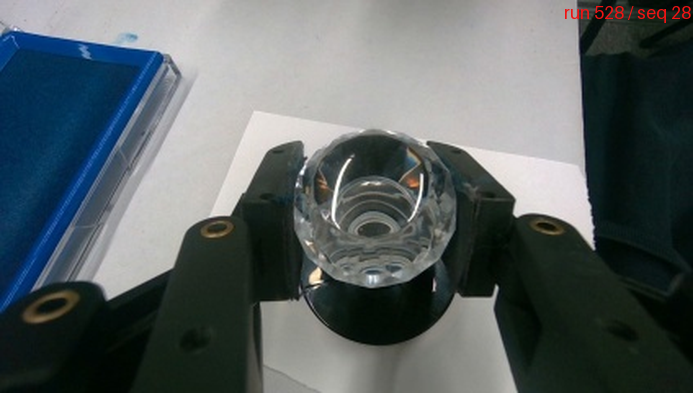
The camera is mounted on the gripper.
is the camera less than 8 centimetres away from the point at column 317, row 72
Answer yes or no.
No
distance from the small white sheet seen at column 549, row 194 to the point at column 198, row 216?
Approx. 14 centimetres
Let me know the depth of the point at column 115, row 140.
Approx. 15 centimetres
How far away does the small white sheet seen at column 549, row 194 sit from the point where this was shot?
Approx. 14 centimetres
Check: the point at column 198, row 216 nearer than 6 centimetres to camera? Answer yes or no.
No
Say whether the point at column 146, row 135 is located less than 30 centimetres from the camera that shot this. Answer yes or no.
Yes
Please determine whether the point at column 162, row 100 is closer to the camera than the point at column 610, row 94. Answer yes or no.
Yes
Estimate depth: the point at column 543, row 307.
Approx. 6 centimetres
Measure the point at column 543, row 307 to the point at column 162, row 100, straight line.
Approx. 17 centimetres
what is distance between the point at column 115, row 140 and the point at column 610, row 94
Approx. 27 centimetres
